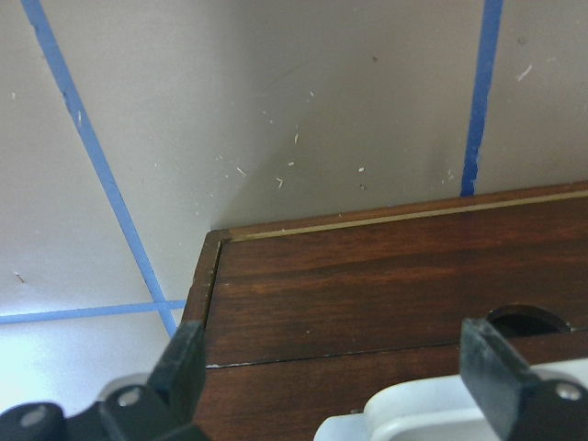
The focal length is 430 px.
Query: Distance of pixel (x=390, y=338) relative to pixel (x=201, y=334)? [inches] Answer in JSON.
Result: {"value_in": 4.1}
Query: how far away is pixel (x=550, y=263) from the camera in this shot
[inches] Answer in JSON.
Result: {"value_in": 9.2}
Query: What depth does the camera see pixel (x=390, y=338) at? [inches] Answer in JSON.
Result: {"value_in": 8.2}
Query: At what distance from the camera does pixel (x=139, y=255) appear? [inches] Answer in JSON.
Result: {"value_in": 12.5}
Query: How much more distant from the viewpoint is pixel (x=28, y=330) than pixel (x=201, y=334)? [inches] Answer in JSON.
Result: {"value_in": 8.9}
